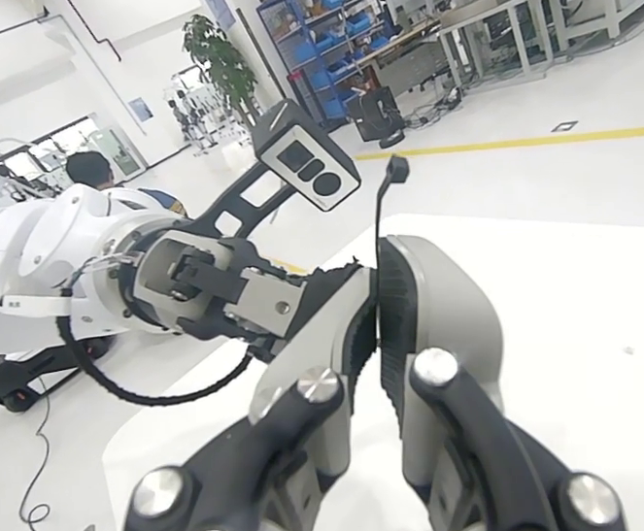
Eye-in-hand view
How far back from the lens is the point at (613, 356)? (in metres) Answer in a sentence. Relative to the camera, the point at (613, 356) sits at a depth of 0.34 m.
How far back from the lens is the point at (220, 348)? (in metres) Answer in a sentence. Relative to the camera, the point at (220, 348) sits at a depth of 0.70 m.
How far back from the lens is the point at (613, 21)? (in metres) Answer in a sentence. Relative to the camera, the point at (613, 21) sits at a depth of 2.89 m.
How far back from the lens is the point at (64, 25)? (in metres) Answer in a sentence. Relative to the camera, the point at (64, 25) sits at a depth of 6.11 m.
